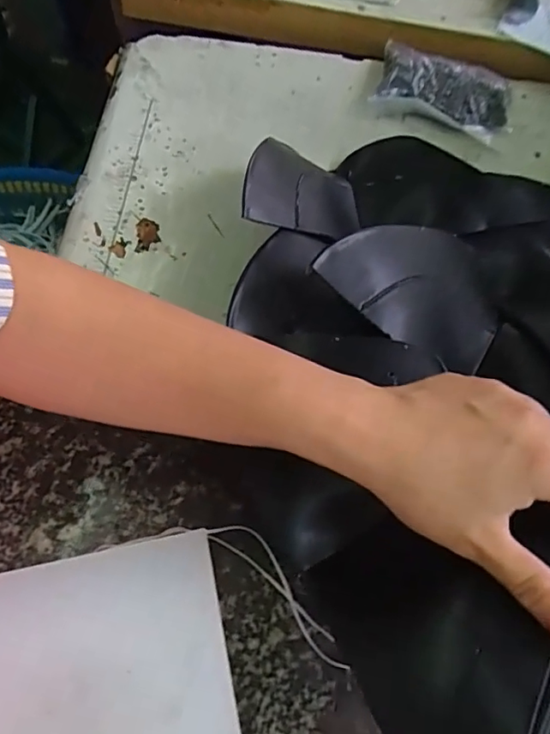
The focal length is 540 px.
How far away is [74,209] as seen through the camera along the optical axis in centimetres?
43.1

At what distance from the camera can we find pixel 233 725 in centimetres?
23.7

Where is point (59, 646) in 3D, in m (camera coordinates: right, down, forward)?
(-0.097, 0.126, 0.245)

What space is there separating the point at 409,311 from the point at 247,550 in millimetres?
165

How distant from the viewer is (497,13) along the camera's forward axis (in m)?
0.521

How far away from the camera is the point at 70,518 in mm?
299

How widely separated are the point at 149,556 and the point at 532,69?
0.559m

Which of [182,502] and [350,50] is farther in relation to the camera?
[350,50]

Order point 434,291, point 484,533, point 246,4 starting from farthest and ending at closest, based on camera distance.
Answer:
1. point 246,4
2. point 434,291
3. point 484,533

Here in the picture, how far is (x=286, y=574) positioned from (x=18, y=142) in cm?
173.1

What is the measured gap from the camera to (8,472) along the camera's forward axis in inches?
12.06

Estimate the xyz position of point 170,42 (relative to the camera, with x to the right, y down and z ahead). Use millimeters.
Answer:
(-104, -323, 540)

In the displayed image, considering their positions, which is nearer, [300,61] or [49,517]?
[49,517]

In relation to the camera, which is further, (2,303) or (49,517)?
(49,517)

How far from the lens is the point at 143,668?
0.245 m

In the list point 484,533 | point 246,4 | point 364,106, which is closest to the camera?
point 484,533

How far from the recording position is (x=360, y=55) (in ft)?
1.848

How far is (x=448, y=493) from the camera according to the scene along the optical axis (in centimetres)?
21.8

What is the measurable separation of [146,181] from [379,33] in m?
0.297

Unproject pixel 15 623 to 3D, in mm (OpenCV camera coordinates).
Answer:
(-118, 117, 248)

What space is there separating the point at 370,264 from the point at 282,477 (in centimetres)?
13.2

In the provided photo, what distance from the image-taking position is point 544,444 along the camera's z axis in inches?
8.80

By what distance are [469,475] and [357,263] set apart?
142mm
